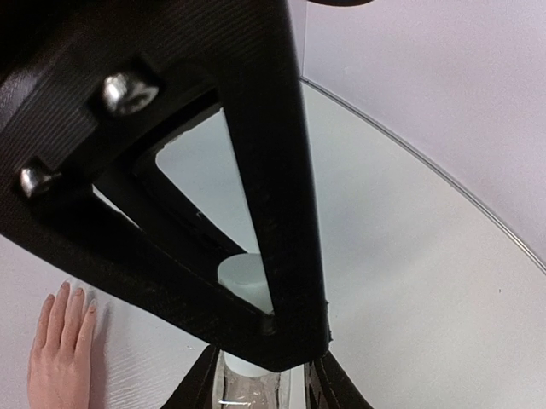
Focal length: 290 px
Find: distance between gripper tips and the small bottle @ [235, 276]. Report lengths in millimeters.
48 mm
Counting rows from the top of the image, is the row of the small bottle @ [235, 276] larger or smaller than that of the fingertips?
smaller
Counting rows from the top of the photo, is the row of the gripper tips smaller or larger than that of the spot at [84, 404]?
smaller
